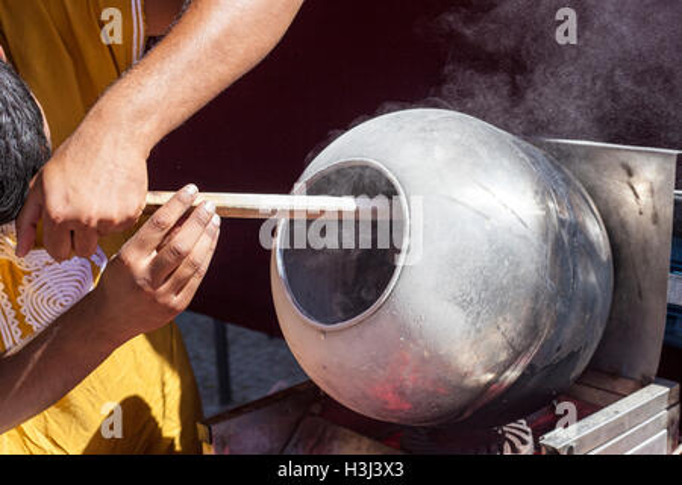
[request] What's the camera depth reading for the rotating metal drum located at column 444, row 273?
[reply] 1.24 m
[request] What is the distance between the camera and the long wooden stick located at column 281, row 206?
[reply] 1.23 m
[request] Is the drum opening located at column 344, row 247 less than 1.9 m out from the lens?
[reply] yes
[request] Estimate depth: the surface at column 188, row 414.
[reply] 1.75 m
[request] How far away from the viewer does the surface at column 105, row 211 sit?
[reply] 1.21 m
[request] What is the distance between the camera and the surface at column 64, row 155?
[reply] 1.21 m
